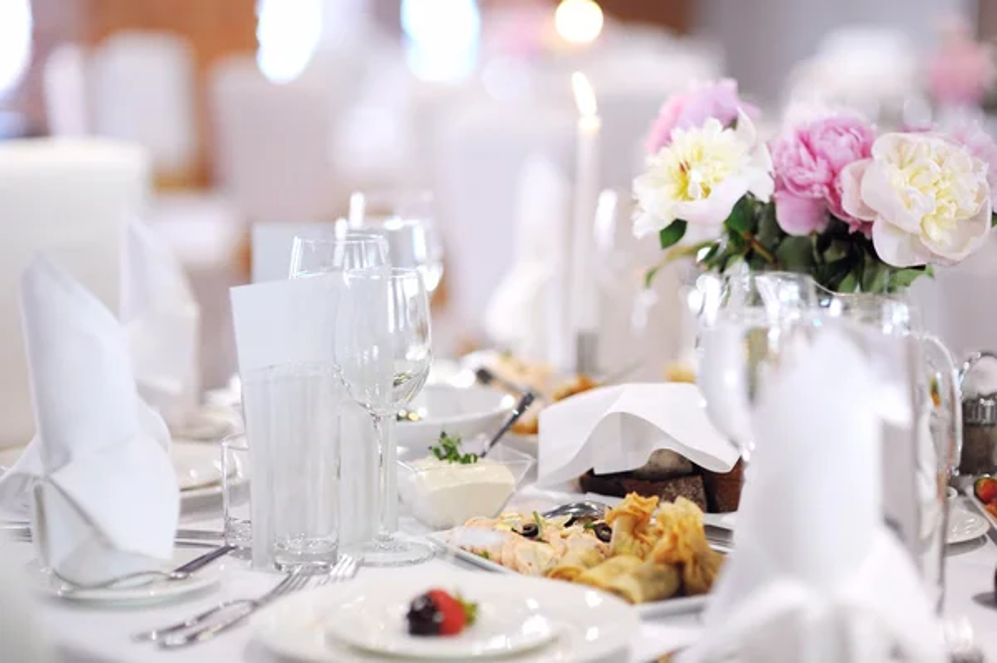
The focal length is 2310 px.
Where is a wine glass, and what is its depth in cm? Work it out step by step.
Location: (386, 378)
Edge pixels: (379, 268), (392, 564)
Span in the image = sqrt((392 - 379)**2 + (564 - 268)**2) = 296 px
Physical span ~ 20.8 cm
Distance = focal length * physical span / span in the image = 2310 * 20.8 / 296 = 162.3 cm
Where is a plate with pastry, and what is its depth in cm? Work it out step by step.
Location: (605, 550)
Edge pixels: (436, 537), (721, 564)
Span in the image = sqrt((721 - 436)**2 + (564 - 537)**2) = 286 px
Physical span ~ 19.7 cm
Distance = focal length * physical span / span in the image = 2310 * 19.7 / 286 = 159.1 cm
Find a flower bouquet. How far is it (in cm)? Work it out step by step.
Location: (813, 193)
Edge pixels: (640, 176), (992, 210)
Span in the image = sqrt((992 - 640)**2 + (210 - 176)**2) = 354 px
Physical span ~ 27.9 cm
Distance = focal length * physical span / span in the image = 2310 * 27.9 / 354 = 182.1 cm
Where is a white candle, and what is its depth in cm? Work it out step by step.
Location: (585, 211)
Edge pixels: (582, 331), (585, 78)
Span in the image = sqrt((585 - 582)**2 + (331 - 78)**2) = 253 px
Physical span ~ 25.3 cm
Distance = focal length * physical span / span in the image = 2310 * 25.3 / 253 = 231.0 cm
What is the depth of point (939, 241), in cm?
176.8
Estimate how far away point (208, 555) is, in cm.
164.0
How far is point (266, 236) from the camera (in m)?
1.98
